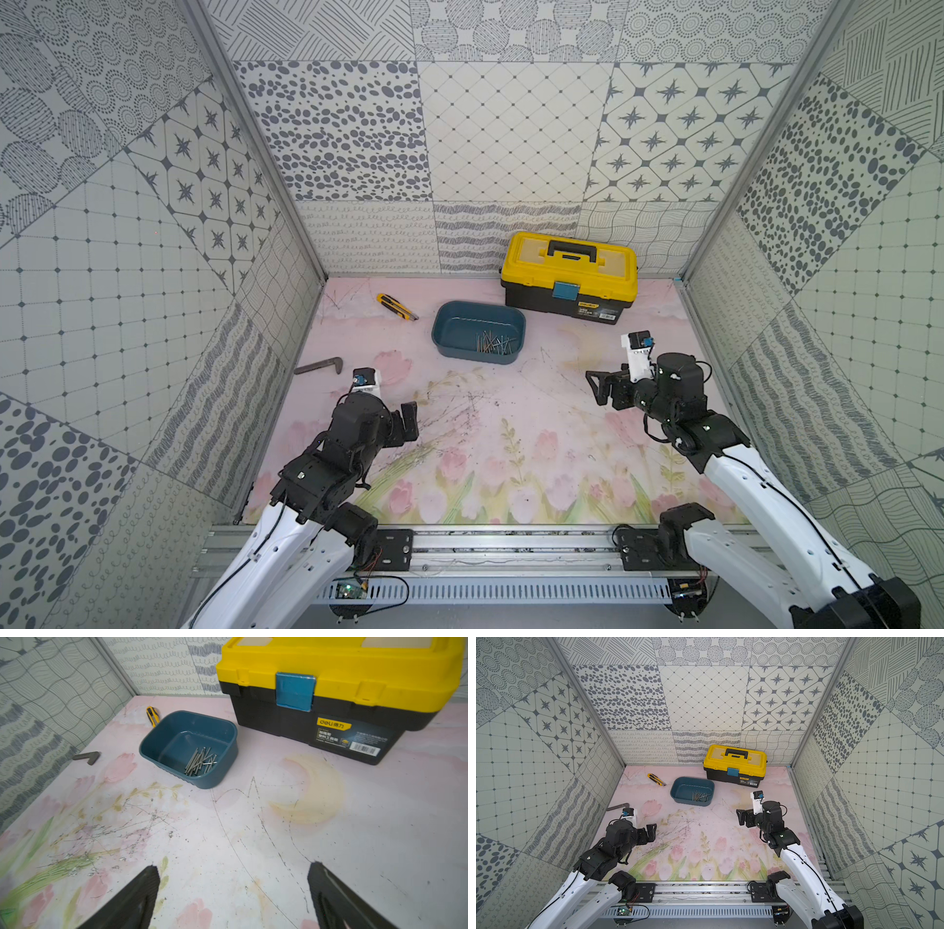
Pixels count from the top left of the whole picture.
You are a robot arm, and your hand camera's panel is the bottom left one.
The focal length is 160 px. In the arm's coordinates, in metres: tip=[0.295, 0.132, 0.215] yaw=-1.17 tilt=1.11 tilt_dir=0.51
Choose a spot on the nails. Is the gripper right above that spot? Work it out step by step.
Nails: pixel (200, 760)
Going straight down, the gripper lands at: (259, 895)
Offset right in the picture ≈ -0.127 m
Offset up in the picture ≈ 0.275 m
Picture right, in the arm's axes = (cos(yaw), sin(yaw)) = (cos(-1.17), sin(-1.17)) = (0.390, -0.921)
Picture up, in the arm's axes = (-sin(yaw), cos(yaw)) = (0.921, 0.390)
Move = offset right * picture right + offset up * picture up = -0.127 * (0.390, -0.921) + 0.275 * (0.921, 0.390) = (0.204, 0.224) m
New position = tip + move = (0.295, 0.132) + (0.204, 0.224) = (0.499, 0.356) m
Distance to move = sqrt(0.204^2 + 0.224^2) = 0.303 m
Lined up (within 0.02 m)? 0.303 >= 0.02, so no
